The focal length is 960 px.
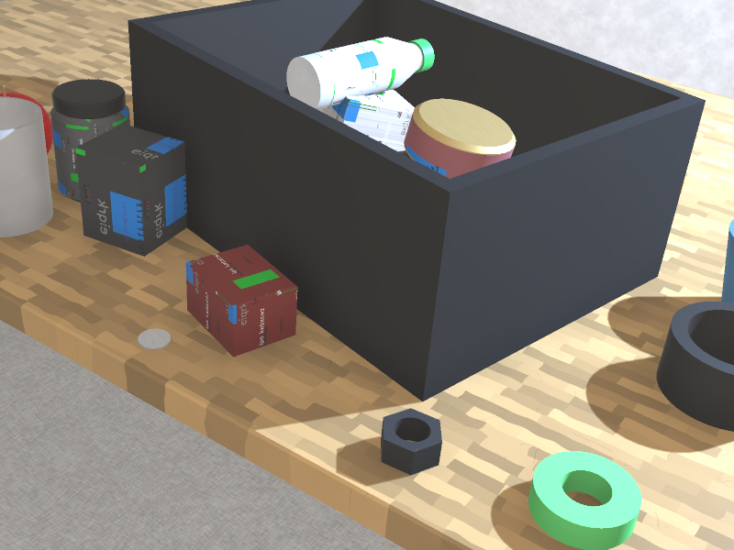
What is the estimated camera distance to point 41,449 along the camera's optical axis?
1896 mm

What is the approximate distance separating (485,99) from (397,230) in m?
0.34

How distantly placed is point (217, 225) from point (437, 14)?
31.9 cm

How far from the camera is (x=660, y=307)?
2.728 feet

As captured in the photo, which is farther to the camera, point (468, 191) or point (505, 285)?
point (505, 285)

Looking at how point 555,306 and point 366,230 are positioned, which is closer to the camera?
point 366,230

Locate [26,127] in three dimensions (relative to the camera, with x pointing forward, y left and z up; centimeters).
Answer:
(81.7, 28.9, 12.5)

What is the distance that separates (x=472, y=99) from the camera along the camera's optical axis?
3.158 feet

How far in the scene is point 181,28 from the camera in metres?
0.88

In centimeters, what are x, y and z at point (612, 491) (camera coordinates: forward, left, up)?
(60.6, -15.4, -13.6)

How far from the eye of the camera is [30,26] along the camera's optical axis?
1.34 meters

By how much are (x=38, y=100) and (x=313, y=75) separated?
1.467 ft

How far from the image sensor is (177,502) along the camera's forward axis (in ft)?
5.91

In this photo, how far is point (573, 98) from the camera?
869mm

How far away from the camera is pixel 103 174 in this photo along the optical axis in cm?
81.8

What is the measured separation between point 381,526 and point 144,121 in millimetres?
459

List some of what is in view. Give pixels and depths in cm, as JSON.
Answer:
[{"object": "box", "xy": [241, 299], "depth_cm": 71.1}, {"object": "bottle", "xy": [356, 70], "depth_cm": 84.3}]
